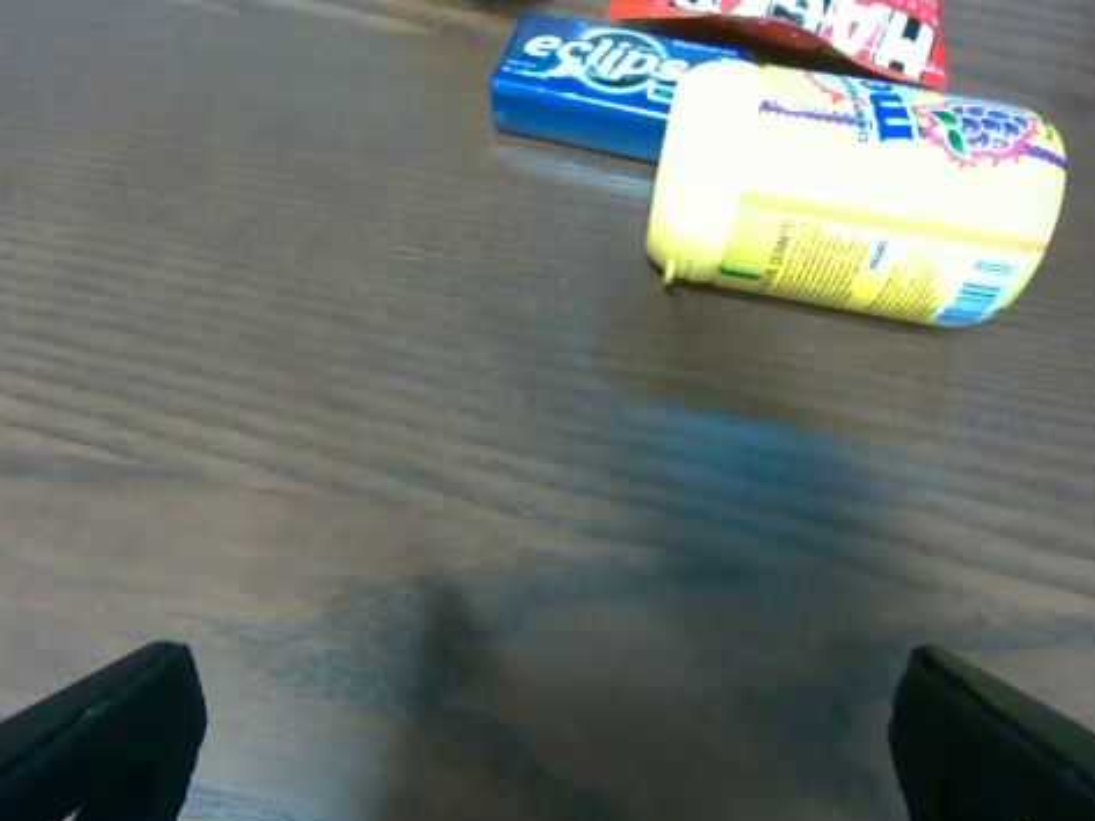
The blue Oreo pack, when compared with the red packet in the photo, sits on the left.
Vertical direction of the yellow bottle from the red packet in the frame: down
direction to move the yellow bottle to reach the blue Oreo pack, left or right: left
